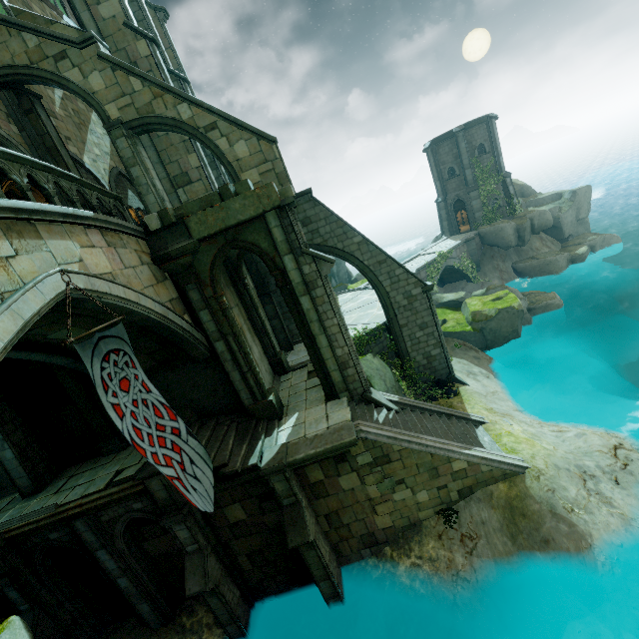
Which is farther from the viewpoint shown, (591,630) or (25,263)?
(591,630)

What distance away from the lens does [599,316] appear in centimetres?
2438

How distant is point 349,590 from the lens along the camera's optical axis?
10742mm

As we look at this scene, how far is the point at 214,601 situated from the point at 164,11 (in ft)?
110

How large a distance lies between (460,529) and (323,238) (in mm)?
12004

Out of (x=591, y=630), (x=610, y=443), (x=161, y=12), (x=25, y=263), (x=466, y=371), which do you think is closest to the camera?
(x=25, y=263)

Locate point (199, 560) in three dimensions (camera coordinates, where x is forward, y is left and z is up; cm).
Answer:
(974, 367, -735)

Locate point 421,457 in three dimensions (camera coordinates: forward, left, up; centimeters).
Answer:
(1020, -327, -442)

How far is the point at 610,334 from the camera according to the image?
74.2ft

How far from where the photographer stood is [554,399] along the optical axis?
15258 mm

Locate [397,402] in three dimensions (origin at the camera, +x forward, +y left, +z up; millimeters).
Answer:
(12648, -3103, -3300)

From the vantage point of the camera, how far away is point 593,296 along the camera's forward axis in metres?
27.6

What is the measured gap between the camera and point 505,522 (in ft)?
32.9

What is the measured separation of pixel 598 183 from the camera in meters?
72.4

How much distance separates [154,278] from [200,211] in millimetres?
2536

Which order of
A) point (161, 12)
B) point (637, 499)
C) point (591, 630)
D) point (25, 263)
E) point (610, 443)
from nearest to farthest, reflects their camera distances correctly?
point (25, 263)
point (591, 630)
point (637, 499)
point (610, 443)
point (161, 12)

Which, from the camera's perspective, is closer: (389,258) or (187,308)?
(187,308)

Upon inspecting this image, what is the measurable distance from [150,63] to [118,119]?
228 inches

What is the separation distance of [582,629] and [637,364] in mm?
20213

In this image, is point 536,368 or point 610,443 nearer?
point 610,443

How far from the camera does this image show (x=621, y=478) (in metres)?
10.4

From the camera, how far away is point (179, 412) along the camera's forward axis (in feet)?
39.3

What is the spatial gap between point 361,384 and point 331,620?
747 centimetres
